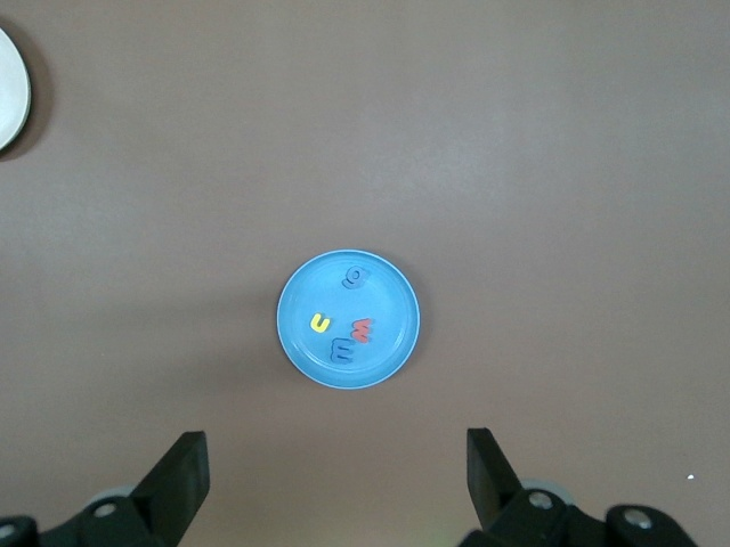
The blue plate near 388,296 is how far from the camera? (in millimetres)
627 millimetres
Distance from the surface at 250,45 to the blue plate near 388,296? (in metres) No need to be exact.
0.39 metres
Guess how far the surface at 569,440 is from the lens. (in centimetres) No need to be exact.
66 centimetres
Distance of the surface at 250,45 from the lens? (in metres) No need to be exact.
0.59 metres
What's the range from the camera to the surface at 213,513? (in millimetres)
679 millimetres
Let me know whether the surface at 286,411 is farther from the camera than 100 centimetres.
no
